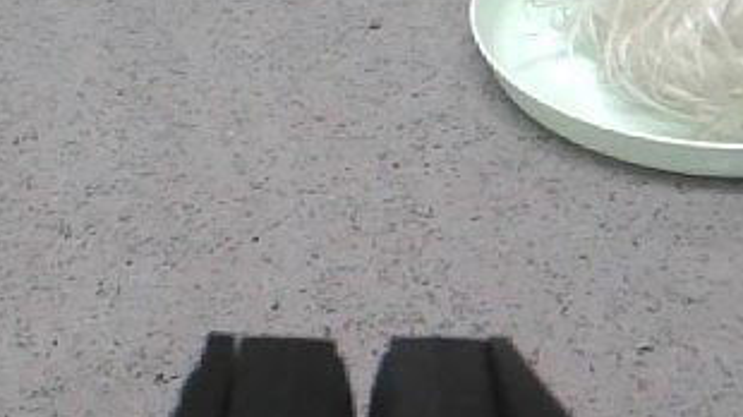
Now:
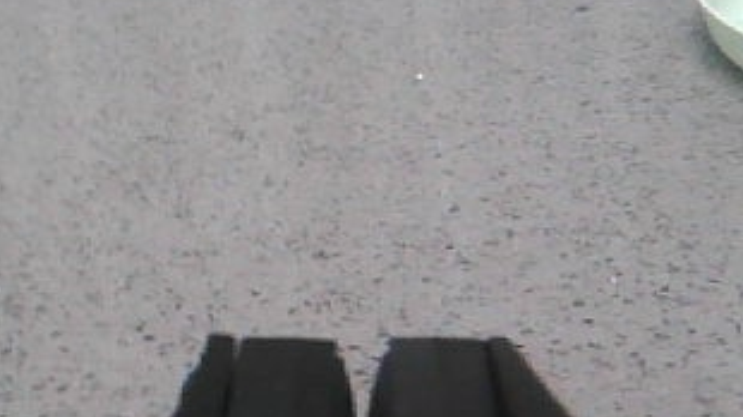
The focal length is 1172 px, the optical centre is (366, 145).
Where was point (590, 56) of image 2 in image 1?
[385, 92]
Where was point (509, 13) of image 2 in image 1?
[307, 37]
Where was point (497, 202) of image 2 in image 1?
[312, 292]
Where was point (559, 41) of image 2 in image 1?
[356, 74]
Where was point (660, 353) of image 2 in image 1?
out of view
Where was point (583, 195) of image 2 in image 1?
[387, 276]
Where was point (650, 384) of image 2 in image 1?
out of view
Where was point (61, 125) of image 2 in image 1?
out of view
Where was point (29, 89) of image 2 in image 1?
out of view
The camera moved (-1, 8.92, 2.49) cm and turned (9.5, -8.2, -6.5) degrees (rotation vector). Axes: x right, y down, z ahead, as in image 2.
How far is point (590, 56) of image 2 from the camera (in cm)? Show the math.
Match in image 1: (385, 92)
Lens distortion: small
Corrected for the turn = (385, 92) rotated by (-9.5, 8.2, 6.5) degrees = (550, 300)
Shift in y = 300 − 56 = 244 px
Pixels from centre = 300 − 145 = 155 px
Depth = (focal length × move down − pixels from centre × move ahead) / shift = (1172 × 8.92 − 155 × 2.49) / 244 = (10454.24 − 385.95) / 244 = 10068.29 / 244 = 41.3 cm
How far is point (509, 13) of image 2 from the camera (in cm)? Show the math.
Match in image 1: (307, 37)
Lens distortion: small
Corrected for the turn = (307, 37) rotated by (-9.5, 8.2, 6.5) degrees = (477, 235)
Shift in y = 235 − 13 = 222 px
Pixels from centre = 235 − 145 = 90 px
Depth = (focal length × move down − pixels from centre × move ahead) / shift = (1172 × 8.92 − 90 × 2.49) / 222 = (10454.24 − 224.1) / 222 = 10230.14 / 222 = 46.1 cm
